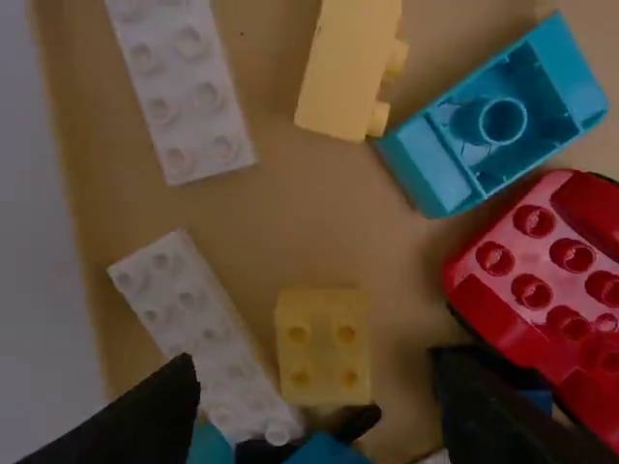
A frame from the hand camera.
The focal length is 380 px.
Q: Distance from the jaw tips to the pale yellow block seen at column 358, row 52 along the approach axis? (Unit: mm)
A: Close to 36 mm.
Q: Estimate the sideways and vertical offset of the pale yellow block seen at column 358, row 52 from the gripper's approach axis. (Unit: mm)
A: The gripper should go 10 mm right and 72 mm up.
